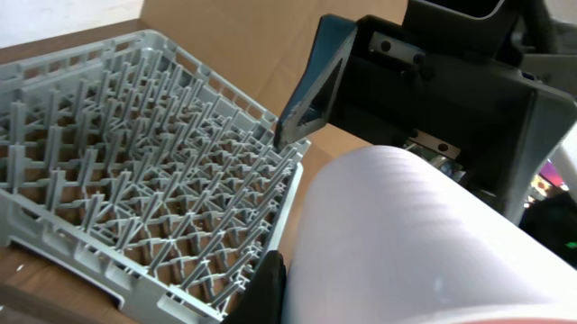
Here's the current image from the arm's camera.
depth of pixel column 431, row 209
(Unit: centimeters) 6.6 centimeters.
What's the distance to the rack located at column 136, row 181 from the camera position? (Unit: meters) 0.488 meters.
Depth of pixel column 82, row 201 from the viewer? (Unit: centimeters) 41.5 centimeters.
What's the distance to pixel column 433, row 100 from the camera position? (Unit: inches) 6.5 inches.
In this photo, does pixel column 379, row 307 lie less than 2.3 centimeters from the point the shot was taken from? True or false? False.
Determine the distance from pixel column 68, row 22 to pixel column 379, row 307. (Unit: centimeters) 82.9 centimeters.
